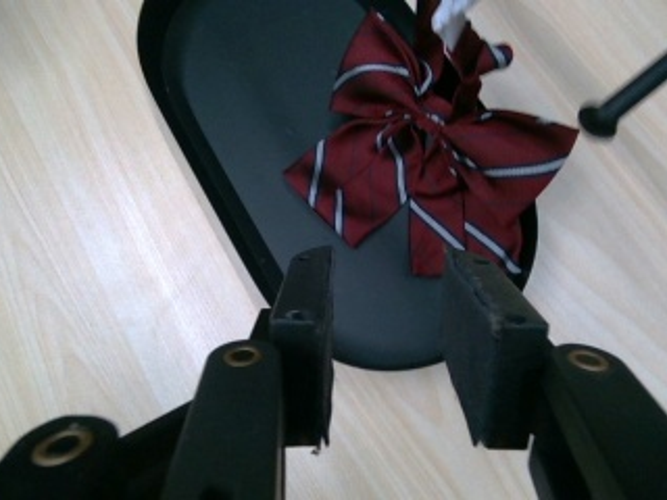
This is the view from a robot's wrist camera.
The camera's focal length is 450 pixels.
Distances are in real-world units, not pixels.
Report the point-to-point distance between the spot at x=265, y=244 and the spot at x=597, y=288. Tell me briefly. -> They're about 19.1cm apart.
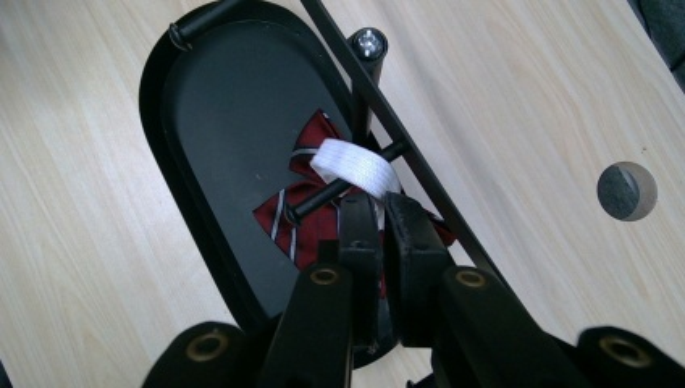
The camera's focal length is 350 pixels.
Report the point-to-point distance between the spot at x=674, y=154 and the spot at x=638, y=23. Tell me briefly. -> They're about 11.5cm apart.
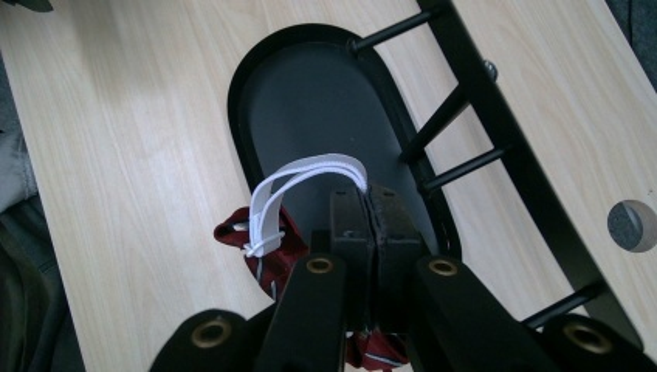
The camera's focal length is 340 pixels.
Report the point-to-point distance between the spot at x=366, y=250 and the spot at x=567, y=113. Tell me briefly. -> They're about 35.4cm apart.
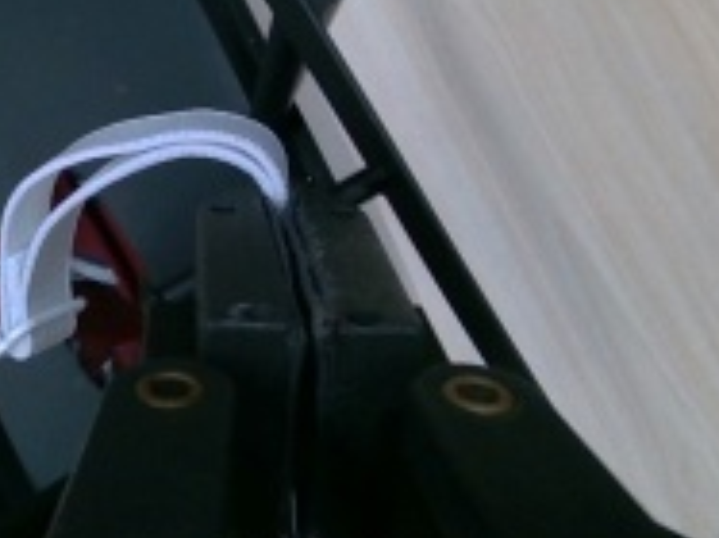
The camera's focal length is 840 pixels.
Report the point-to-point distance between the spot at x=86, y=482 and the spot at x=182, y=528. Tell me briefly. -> They're about 0.8cm apart.
